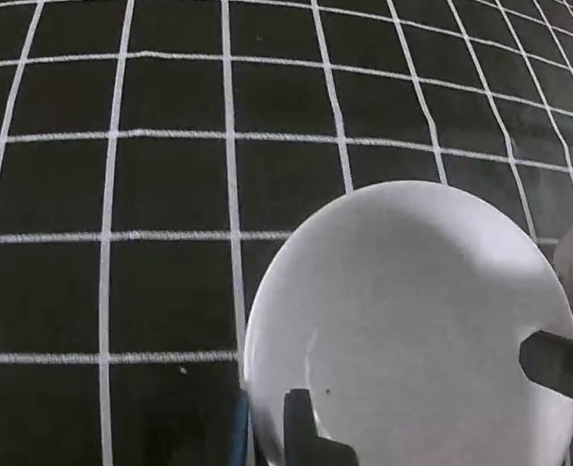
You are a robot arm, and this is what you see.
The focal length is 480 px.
the spot at (144,448) distance to camera (cm): 15.3
3D distance between the spot at (83,342) and the spot at (37,73) (cm): 13.3
depth of the spot at (66,179) (cm): 18.4
farther one between the spot at (83,342) and the spot at (135,31): spot at (135,31)
measured depth of the spot at (535,312) (cm): 14.9
the spot at (37,73) distance from lens (cm): 20.0
the spot at (106,55) camera depth (cm): 21.3
